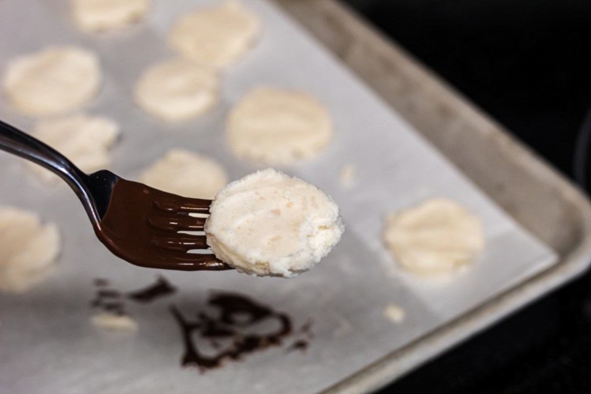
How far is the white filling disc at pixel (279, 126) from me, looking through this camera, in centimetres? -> Roughly 38.4cm.
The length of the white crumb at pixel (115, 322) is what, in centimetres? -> Estimated 1.7cm.
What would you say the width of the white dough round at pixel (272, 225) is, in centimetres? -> 3.8cm, roughly.
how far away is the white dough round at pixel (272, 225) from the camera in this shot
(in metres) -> 0.246m or so.
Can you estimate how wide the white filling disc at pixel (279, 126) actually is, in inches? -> The white filling disc at pixel (279, 126): about 1.8in.
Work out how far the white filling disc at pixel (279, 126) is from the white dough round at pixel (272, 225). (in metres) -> It's about 0.143m.
